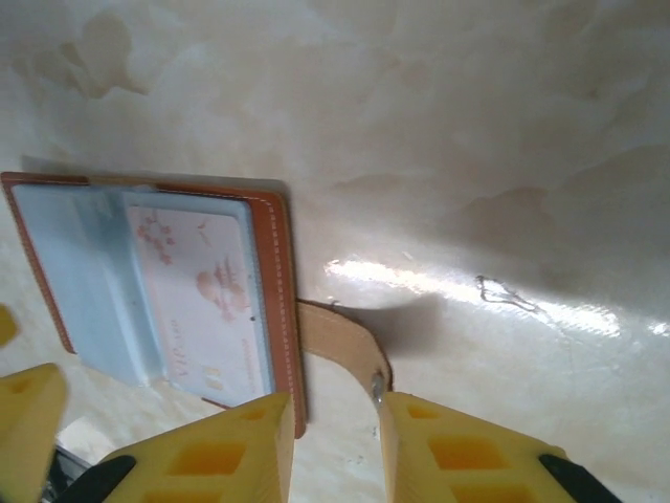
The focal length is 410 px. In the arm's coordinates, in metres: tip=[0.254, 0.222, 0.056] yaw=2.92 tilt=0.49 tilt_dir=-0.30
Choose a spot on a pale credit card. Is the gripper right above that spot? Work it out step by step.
Pale credit card: pixel (204, 304)
Going straight down, the gripper lands at: (407, 313)
Gap right in the picture: about -0.078 m
Gap up in the picture: about -0.012 m, ignoring height (the point only appears above the landing spot because of the viewpoint)
Picture right, in the arm's axes = (cos(yaw), sin(yaw)) = (cos(2.92), sin(2.92)) = (-0.976, 0.220)
Picture up, in the arm's axes = (-sin(yaw), cos(yaw)) = (-0.220, -0.976)
Move = gap right * picture right + gap up * picture up = -0.078 * (-0.976, 0.220) + (-0.012) * (-0.220, -0.976) = (0.079, -0.005) m
Goal = tip + move = (0.254, 0.222) + (0.079, -0.005) = (0.333, 0.217) m
Length of the move = sqrt(0.079^2 + (-0.005)^2) = 0.079 m
Lined up (within 0.02 m)? 0.079 >= 0.02, so no
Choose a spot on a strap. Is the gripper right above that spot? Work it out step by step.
Strap: pixel (340, 335)
Going straight down, the gripper lands at: (407, 313)
Gap right in the picture: about -0.023 m
Gap up in the picture: about -0.015 m
Picture right, in the arm's axes = (cos(yaw), sin(yaw)) = (cos(2.92), sin(2.92)) = (-0.976, 0.220)
Picture up, in the arm's axes = (-sin(yaw), cos(yaw)) = (-0.220, -0.976)
Move = gap right * picture right + gap up * picture up = -0.023 * (-0.976, 0.220) + (-0.015) * (-0.220, -0.976) = (0.026, 0.010) m
Goal = tip + move = (0.254, 0.222) + (0.026, 0.010) = (0.280, 0.232) m
Length of the move = sqrt(0.026^2 + 0.010^2) = 0.028 m
Lined up (within 0.02 m)? 0.028 >= 0.02, so no
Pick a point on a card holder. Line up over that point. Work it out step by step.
Card holder: pixel (281, 272)
Going straight down, the gripper lands at: (407, 313)
Gap right in the picture: about -0.044 m
Gap up in the picture: about 0.006 m
Picture right, in the arm's axes = (cos(yaw), sin(yaw)) = (cos(2.92), sin(2.92)) = (-0.976, 0.220)
Picture up, in the arm's axes = (-sin(yaw), cos(yaw)) = (-0.220, -0.976)
Move = gap right * picture right + gap up * picture up = -0.044 * (-0.976, 0.220) + 0.006 * (-0.220, -0.976) = (0.042, -0.016) m
Goal = tip + move = (0.254, 0.222) + (0.042, -0.016) = (0.296, 0.206) m
Length of the move = sqrt(0.042^2 + (-0.016)^2) = 0.045 m
Lined up to begin with (within 0.02 m)? 0.045 >= 0.02, so no
